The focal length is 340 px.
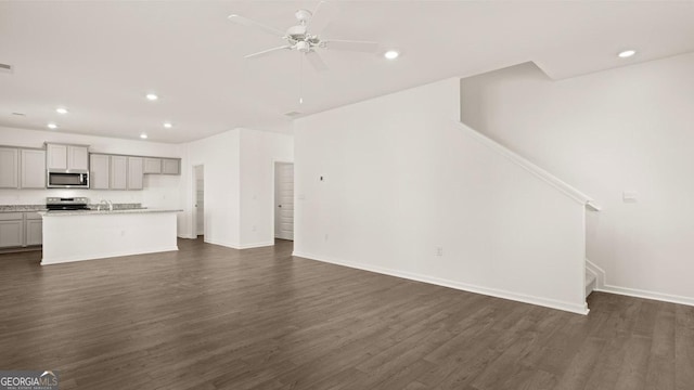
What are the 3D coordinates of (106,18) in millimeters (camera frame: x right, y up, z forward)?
(-2083, 1528, 2947)

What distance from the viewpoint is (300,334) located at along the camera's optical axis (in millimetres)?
2992

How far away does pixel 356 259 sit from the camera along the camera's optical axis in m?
5.73

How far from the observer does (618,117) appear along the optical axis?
4156 mm

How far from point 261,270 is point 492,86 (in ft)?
15.1

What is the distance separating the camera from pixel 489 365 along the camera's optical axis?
2465 mm

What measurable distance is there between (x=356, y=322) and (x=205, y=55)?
3.26m

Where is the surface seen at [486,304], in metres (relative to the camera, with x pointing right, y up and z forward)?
(1.56, -1.23, 3.80)

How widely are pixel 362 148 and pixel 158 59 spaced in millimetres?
3082

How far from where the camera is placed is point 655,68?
394cm

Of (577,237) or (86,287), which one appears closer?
(577,237)

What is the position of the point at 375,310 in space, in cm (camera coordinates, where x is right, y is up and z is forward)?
(31, -123, 362)

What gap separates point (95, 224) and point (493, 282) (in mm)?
7126

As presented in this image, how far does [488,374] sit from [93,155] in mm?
9575

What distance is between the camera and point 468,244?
14.5 ft

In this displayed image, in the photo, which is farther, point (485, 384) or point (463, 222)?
point (463, 222)

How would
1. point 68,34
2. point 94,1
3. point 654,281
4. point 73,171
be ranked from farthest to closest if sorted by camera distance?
point 73,171, point 654,281, point 68,34, point 94,1

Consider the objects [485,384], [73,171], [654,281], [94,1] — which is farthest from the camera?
[73,171]

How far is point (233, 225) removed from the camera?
786cm

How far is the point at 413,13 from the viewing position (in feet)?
9.47

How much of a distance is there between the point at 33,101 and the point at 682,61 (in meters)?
9.01

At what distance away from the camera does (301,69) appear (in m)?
4.21

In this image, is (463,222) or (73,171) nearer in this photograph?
(463,222)
